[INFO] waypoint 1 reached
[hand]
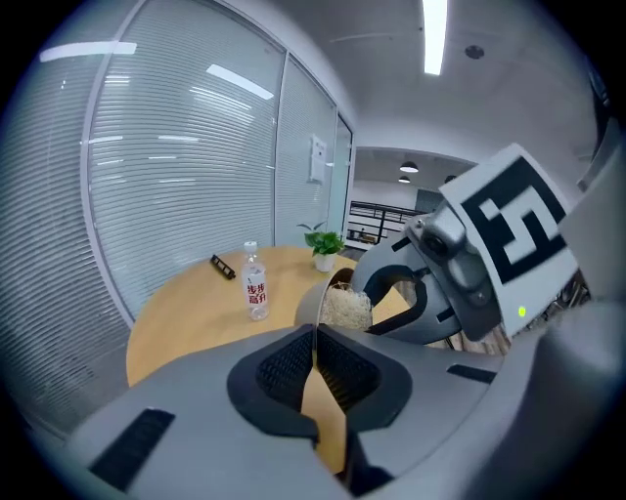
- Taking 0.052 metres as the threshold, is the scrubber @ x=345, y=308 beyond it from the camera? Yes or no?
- yes
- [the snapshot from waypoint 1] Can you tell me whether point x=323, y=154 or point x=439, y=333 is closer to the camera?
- Point x=439, y=333 is nearer the lens.
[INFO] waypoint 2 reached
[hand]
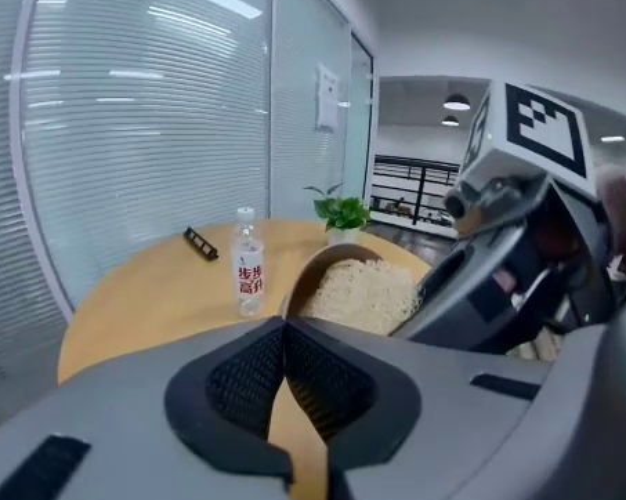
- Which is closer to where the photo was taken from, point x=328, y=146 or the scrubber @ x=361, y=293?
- the scrubber @ x=361, y=293
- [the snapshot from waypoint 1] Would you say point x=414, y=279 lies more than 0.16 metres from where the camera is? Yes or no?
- no
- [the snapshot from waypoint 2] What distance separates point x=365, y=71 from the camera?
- Maybe 2.051 metres.
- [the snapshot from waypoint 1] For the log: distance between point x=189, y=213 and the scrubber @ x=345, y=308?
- Roughly 0.834 metres.
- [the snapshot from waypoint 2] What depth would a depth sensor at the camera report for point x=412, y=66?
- I'd estimate 2.040 metres.
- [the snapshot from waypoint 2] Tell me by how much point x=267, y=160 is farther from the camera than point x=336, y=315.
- I'd say 0.946 metres.
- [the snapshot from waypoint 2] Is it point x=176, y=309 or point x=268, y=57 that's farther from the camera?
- Point x=268, y=57.
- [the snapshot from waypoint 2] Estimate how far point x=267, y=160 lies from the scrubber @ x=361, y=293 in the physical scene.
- 1.115 metres or so.
